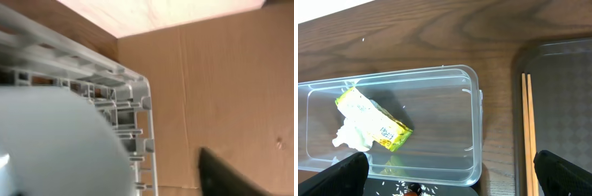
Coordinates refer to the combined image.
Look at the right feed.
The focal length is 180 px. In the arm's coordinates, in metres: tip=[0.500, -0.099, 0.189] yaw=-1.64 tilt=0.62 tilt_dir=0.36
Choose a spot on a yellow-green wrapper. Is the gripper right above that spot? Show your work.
Yellow-green wrapper: pixel (377, 122)
Where the gripper would land: (476, 138)
Error right in the picture: about -0.174 m
Error up in the picture: about 0.011 m
Picture right, in the arm's axes = (cos(yaw), sin(yaw)) = (cos(-1.64), sin(-1.64)) = (-0.069, -0.998)
Picture up, in the arm's axes = (-sin(yaw), cos(yaw)) = (0.998, -0.069)
Move = error right * picture right + error up * picture up = -0.174 * (-0.069, -0.998) + 0.011 * (0.998, -0.069) = (0.023, 0.173) m
Target = tip + move = (0.500, -0.099) + (0.023, 0.173) = (0.523, 0.074) m
Distance to move = sqrt(0.023^2 + 0.173^2) = 0.175 m
Lined up (within 0.02 m)? 0.175 >= 0.02, so no
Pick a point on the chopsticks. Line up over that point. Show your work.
Chopsticks: pixel (528, 130)
Where the gripper would land: (476, 138)
Error right in the picture: about 0.062 m
Error up in the picture: about 0.002 m
Picture right, in the arm's axes = (cos(yaw), sin(yaw)) = (cos(-1.64), sin(-1.64)) = (-0.069, -0.998)
Picture up, in the arm's axes = (-sin(yaw), cos(yaw)) = (0.998, -0.069)
Move = error right * picture right + error up * picture up = 0.062 * (-0.069, -0.998) + 0.002 * (0.998, -0.069) = (-0.002, -0.062) m
Target = tip + move = (0.500, -0.099) + (-0.002, -0.062) = (0.498, -0.161) m
Distance to move = sqrt((-0.002)^2 + (-0.062)^2) = 0.062 m
Already lined up (within 0.02 m)? 0.062 >= 0.02, so no
